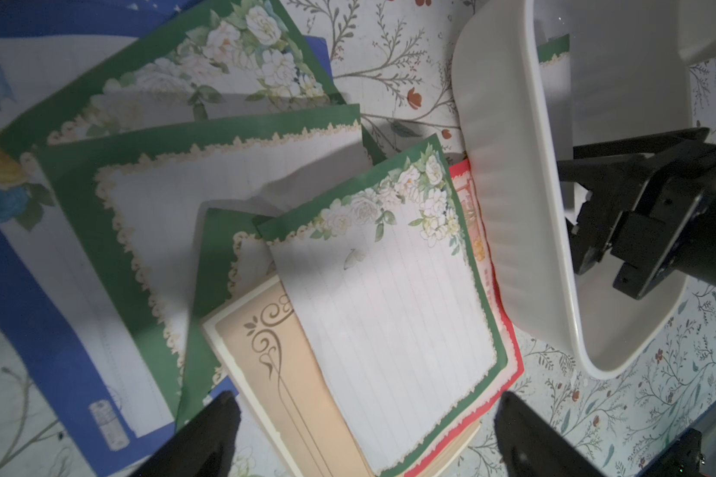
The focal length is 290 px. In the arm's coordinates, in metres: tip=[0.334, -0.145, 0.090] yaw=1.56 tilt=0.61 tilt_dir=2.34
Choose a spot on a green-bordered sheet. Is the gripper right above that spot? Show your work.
Green-bordered sheet: at (373, 249)
Where the gripper would land: (316, 342)
Gap right in the picture: about 0.031 m
Gap up in the picture: about 0.042 m
Picture right, in the arm's axes = (cos(yaw), sin(yaw)) = (cos(1.56), sin(1.56)) = (0.011, 1.000)
Picture up, in the arm's axes = (-sin(yaw), cos(yaw)) = (-1.000, 0.011)
Move = gap right * picture right + gap up * picture up = 0.031 * (0.011, 1.000) + 0.042 * (-1.000, 0.011) = (-0.042, 0.031) m
Goal = tip + move = (0.334, -0.145) + (-0.042, 0.031) = (0.292, -0.114) m
Length of the move = sqrt((-0.042)^2 + 0.031^2) = 0.052 m
Lined up (within 0.02 m)? 0.052 >= 0.02, so no
